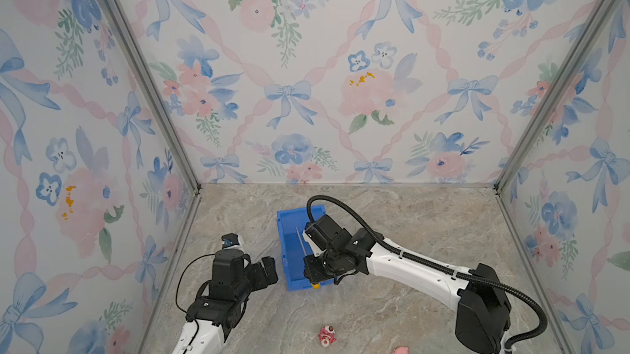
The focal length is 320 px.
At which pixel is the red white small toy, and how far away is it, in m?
(326, 336), 0.829 m
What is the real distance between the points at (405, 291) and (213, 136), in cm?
81.1
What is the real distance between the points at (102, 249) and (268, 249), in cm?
44.7
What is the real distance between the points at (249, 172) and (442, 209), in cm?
73.0
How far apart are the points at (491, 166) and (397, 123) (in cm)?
42.2
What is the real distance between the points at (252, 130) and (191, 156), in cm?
26.8
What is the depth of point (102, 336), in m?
0.76
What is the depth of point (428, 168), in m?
1.21
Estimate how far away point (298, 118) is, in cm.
104.1
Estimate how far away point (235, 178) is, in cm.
124.0
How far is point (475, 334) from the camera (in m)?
0.51
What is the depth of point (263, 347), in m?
0.85
